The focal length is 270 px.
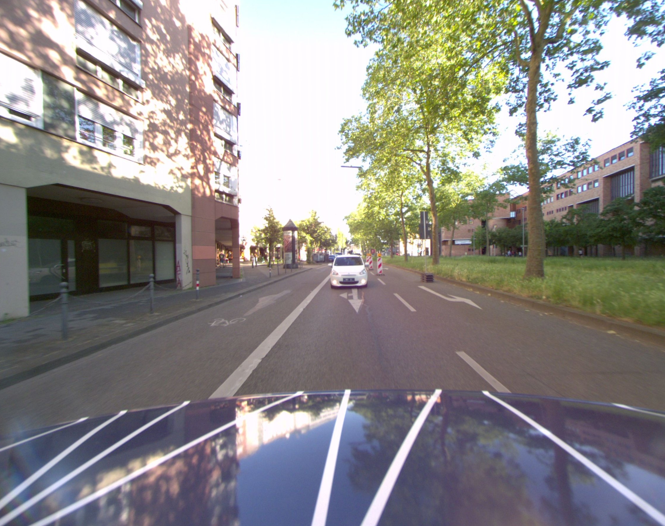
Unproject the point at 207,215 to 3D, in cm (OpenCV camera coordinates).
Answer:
(-564, -215, 1257)

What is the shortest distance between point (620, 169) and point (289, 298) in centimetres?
6771

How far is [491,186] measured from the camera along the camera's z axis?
33915 mm

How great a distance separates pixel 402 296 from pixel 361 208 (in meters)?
61.5

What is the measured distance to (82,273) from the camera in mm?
10496

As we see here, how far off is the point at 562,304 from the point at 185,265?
13009 millimetres

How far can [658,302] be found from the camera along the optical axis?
5629 mm

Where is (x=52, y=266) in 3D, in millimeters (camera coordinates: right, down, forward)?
(-9420, 105, 9709)

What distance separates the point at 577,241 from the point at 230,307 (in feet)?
144

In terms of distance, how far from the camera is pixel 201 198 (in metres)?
12.2

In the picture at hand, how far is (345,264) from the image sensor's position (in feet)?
45.6

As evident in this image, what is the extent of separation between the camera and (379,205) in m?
35.4

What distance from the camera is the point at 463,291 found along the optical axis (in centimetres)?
1066

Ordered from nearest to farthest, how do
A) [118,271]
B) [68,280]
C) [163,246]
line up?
1. [68,280]
2. [118,271]
3. [163,246]

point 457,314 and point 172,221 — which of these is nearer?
point 457,314

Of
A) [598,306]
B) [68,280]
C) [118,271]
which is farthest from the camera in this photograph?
[118,271]

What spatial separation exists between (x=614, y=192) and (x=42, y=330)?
77.0 metres

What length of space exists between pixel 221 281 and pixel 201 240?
427 cm

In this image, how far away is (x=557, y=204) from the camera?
66.3 meters

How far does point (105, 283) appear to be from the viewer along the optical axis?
37.2 ft

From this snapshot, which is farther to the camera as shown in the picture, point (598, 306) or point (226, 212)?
point (226, 212)

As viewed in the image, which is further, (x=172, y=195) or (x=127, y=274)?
(x=127, y=274)

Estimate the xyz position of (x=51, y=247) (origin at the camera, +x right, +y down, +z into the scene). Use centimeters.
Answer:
(-941, -53, 965)
